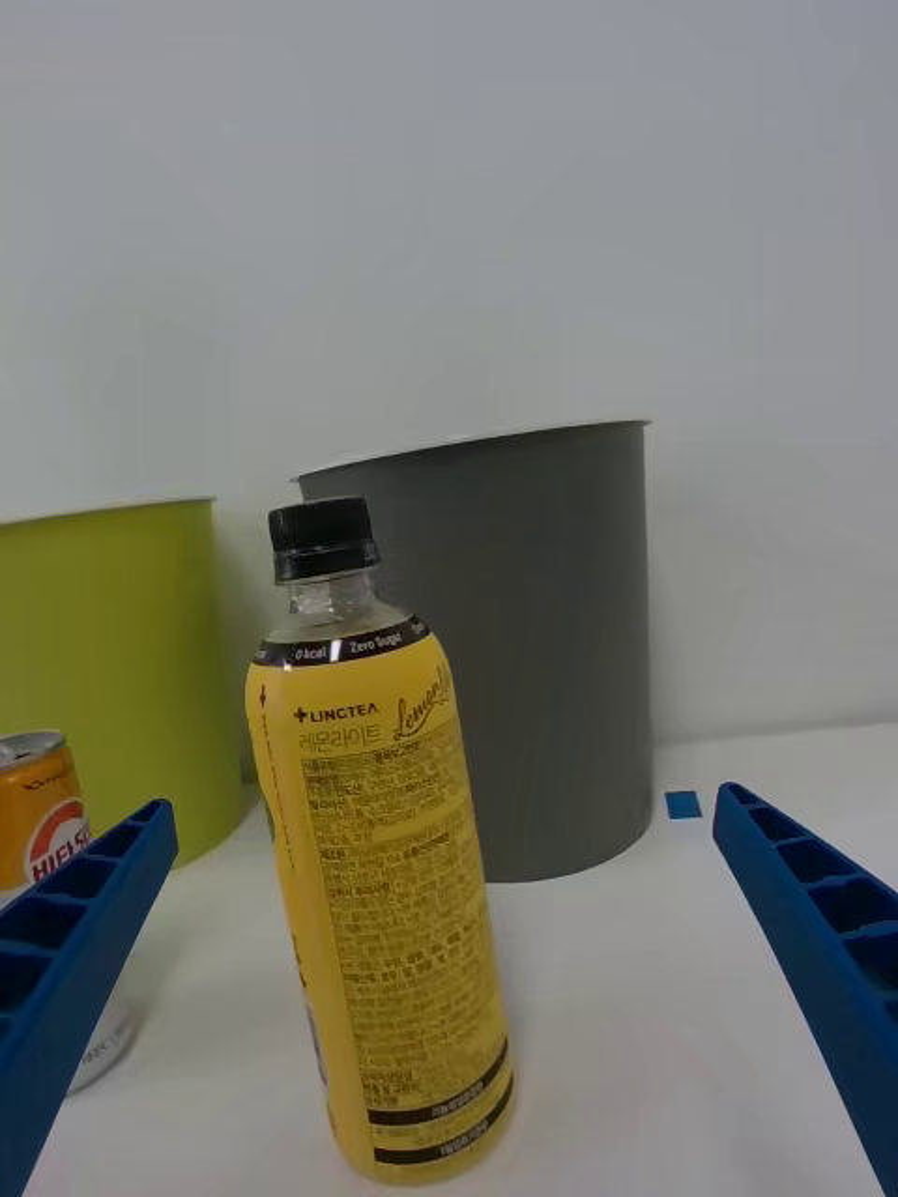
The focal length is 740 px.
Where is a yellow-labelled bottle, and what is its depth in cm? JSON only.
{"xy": [384, 879], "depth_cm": 20.3}
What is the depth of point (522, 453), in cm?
33.2
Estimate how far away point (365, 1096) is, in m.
0.22
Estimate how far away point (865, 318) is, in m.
0.47
